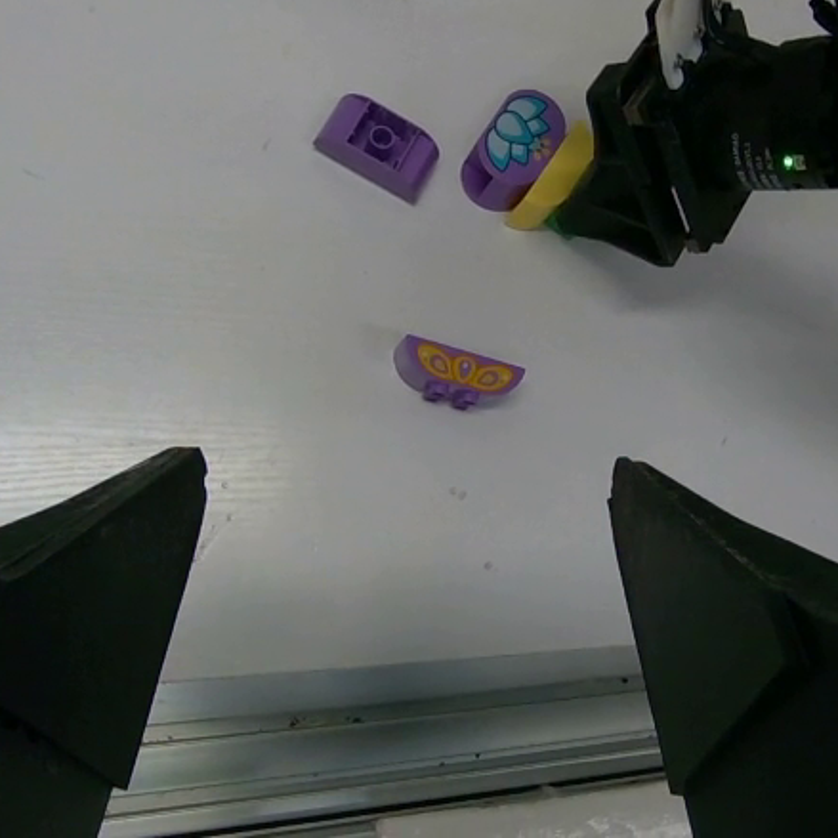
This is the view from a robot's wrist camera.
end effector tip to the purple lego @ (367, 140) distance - 28.8cm.
